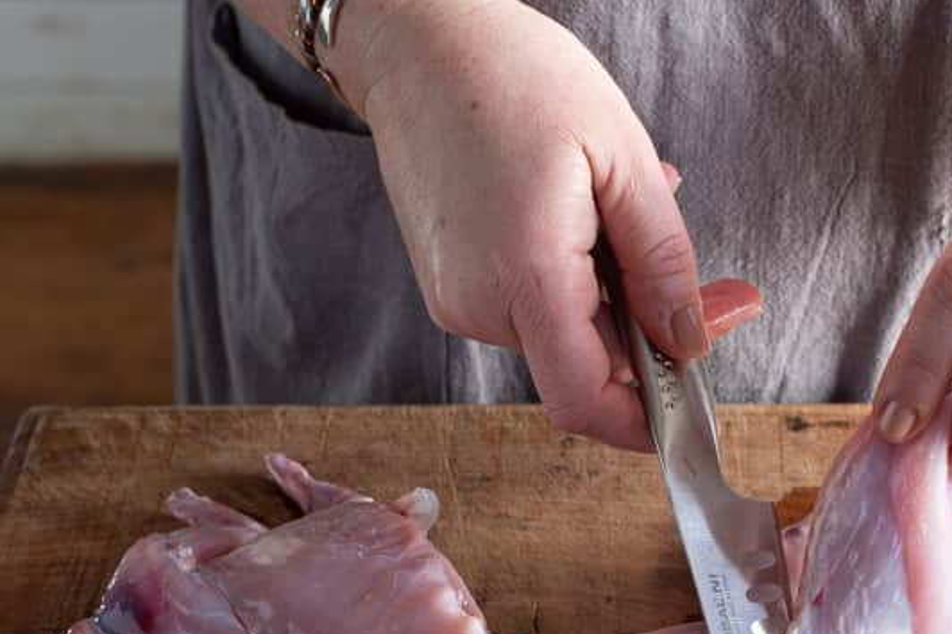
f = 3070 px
What's the knife handle's width?
Answer: About 0.8 inches, judging by the image.
Depth of the knife handle from the viewer?
Answer: Maybe 39.1 inches.
How far apart are the knife handle @ column 663, row 378 and the chef's knife @ column 731, row 574 in real space, point to point?
Answer: approx 2.7 inches
Quick one: depth of the chef's knife?
Answer: That's 39.6 inches.
